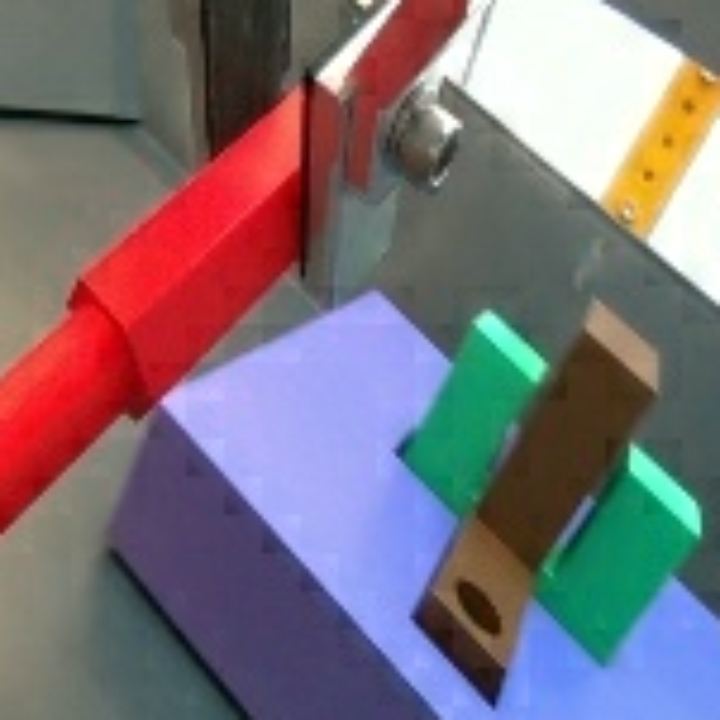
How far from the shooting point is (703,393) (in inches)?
19.16

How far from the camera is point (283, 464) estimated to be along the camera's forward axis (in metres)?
0.27

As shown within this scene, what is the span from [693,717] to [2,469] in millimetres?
312

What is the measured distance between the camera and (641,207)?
53.8 centimetres

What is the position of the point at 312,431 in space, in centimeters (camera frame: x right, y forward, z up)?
(-2.0, 29.6, -2.1)

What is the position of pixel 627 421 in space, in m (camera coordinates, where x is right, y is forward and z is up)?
(0.094, 0.281, -0.017)

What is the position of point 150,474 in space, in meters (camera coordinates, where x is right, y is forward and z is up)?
(-0.073, 0.252, -0.030)

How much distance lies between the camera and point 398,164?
0.12 m

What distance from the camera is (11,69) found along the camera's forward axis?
452mm

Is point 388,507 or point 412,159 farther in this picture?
point 388,507

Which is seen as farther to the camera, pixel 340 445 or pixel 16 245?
pixel 16 245

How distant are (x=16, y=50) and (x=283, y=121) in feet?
1.32

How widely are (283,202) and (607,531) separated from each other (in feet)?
0.69

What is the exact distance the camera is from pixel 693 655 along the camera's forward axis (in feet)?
1.22

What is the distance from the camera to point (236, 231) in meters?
0.12

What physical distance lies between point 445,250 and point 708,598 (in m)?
0.23

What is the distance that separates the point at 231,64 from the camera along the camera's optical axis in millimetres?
137

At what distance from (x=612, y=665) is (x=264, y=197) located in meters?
0.25

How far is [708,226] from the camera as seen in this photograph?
535mm

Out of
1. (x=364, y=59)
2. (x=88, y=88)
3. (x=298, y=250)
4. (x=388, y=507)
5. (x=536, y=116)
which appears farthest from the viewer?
(x=536, y=116)

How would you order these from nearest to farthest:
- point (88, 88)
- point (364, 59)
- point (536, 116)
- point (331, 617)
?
point (364, 59) → point (331, 617) → point (88, 88) → point (536, 116)

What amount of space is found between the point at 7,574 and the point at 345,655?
0.11 meters

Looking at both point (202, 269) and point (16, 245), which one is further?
point (16, 245)
